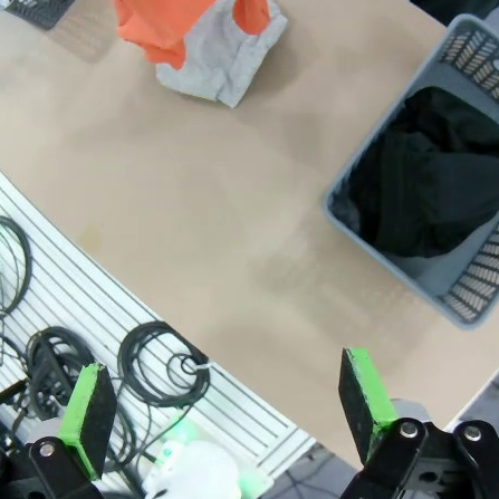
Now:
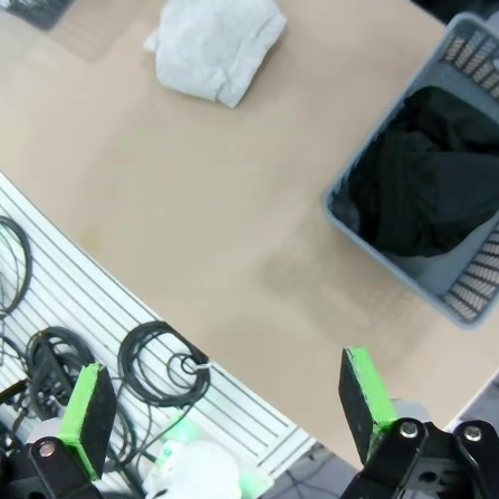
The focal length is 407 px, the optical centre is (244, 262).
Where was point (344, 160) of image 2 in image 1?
[344, 160]
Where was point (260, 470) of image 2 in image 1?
[260, 470]
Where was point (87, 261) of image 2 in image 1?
[87, 261]
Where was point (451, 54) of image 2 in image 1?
[452, 54]
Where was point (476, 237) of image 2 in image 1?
[476, 237]
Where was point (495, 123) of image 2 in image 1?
[495, 124]
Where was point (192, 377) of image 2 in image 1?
[192, 378]
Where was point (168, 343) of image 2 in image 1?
[167, 343]
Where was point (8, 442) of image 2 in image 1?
[8, 442]
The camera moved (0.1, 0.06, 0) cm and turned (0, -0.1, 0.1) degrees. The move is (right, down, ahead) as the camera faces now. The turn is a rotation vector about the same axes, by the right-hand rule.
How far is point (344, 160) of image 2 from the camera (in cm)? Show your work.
Same point in image 1: (344, 160)
Lens distortion: small
Corrected for the turn = (344, 160) rotated by (0, 0.1, -0.1) degrees = (345, 160)
Parallax in x = 345 − 344 = 1 px, too small to triangulate
Depth ≈ 51.5 cm
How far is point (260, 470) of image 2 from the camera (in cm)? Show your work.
Same point in image 1: (260, 470)
Lens distortion: too large to triangulate
Depth ≈ 73.4 cm
